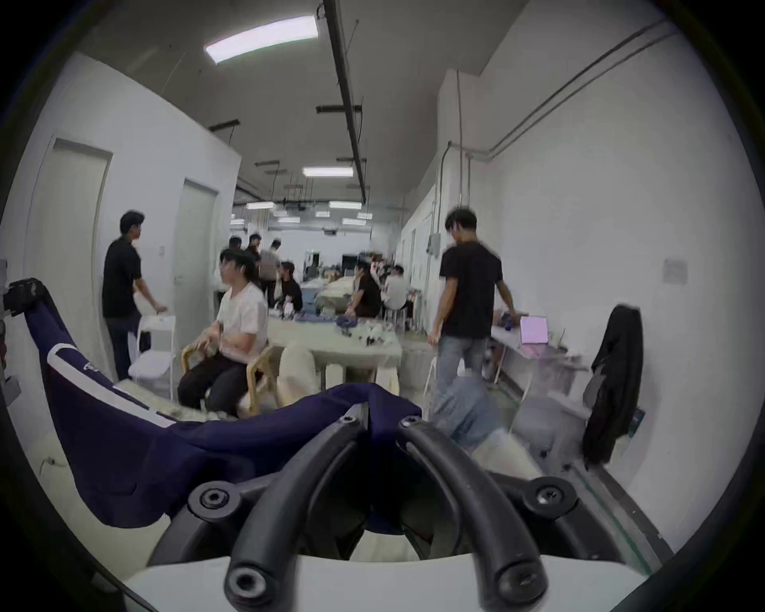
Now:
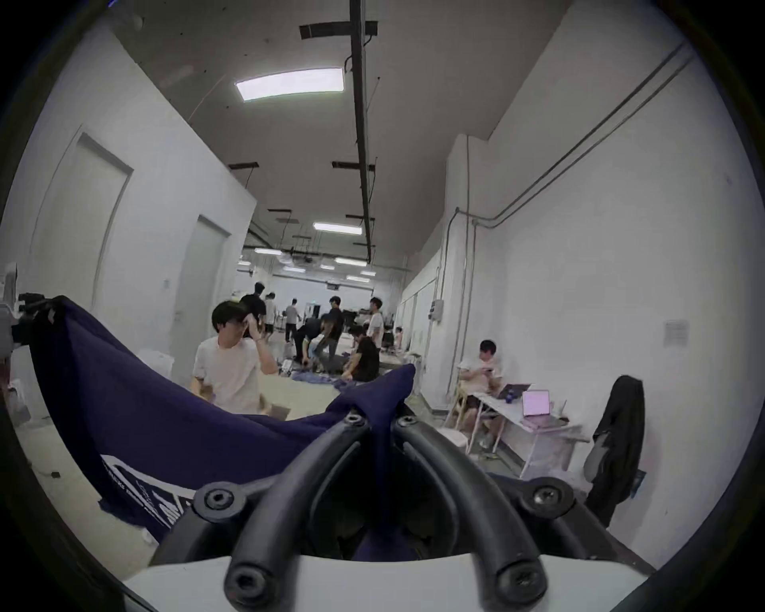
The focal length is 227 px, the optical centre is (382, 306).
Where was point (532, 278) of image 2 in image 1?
[529, 208]
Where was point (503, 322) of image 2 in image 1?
[501, 255]
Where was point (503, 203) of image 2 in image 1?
[497, 135]
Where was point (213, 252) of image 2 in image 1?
[203, 213]
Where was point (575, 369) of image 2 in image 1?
[574, 299]
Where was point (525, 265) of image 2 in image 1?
[521, 195]
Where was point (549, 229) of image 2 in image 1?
[544, 159]
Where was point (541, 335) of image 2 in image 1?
[539, 265]
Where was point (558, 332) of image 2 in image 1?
[556, 261]
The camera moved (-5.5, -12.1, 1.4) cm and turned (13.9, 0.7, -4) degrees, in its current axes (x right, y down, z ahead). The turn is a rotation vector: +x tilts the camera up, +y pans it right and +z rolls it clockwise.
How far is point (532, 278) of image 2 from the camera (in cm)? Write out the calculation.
In image 1: (529, 208)
Lens distortion: too large to triangulate
Depth: about 204.6 cm
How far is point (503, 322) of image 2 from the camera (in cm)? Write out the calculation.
In image 1: (501, 255)
Lens distortion: too large to triangulate
Depth: about 251.5 cm
